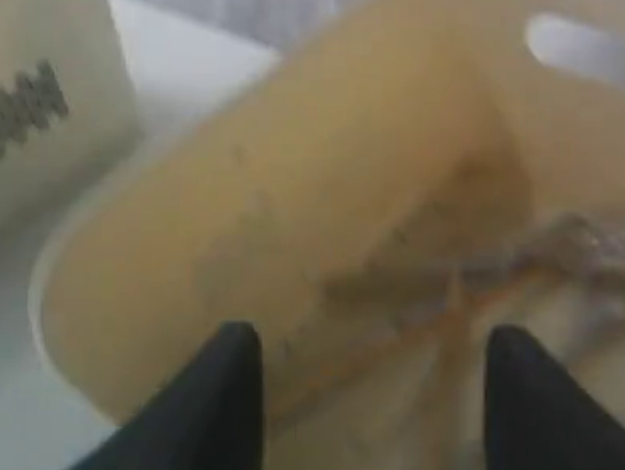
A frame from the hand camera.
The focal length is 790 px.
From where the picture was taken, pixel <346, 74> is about thirty-six centimetres away.
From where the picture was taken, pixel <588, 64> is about forty centimetres away.
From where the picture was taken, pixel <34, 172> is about forty-six centimetres away.
